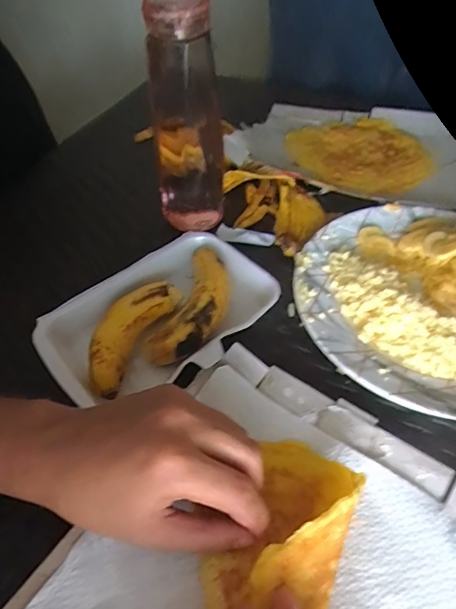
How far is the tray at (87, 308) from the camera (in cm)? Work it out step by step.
Opposite edges: (56, 382), (260, 267)
Physical size ~ 18.4 cm
Size in the image = sqrt((260 - 56)**2 + (382 - 267)**2) = 234 px
Focal length ~ 430 px
Depth = focal length * physical size / size in the image = 430 * 18.4 / 234 = 33.8 cm
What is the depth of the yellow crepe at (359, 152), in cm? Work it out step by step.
Opposite edges: (288, 156), (431, 156)
Physical size ~ 17.1 cm
Size in the image = 431 - 288 = 143 px
Depth = focal length * physical size / size in the image = 430 * 17.1 / 143 = 51.4 cm
